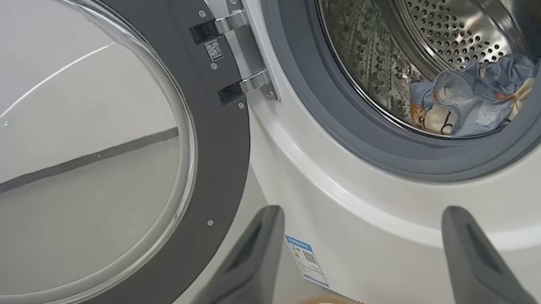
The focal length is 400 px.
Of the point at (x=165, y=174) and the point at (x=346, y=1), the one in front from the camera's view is the point at (x=165, y=174).
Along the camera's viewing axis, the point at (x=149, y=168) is 447 millimetres out.
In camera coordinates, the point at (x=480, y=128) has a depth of 387 millimetres.
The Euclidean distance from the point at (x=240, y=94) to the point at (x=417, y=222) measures 254 millimetres.
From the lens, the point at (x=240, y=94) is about 481 millimetres away.
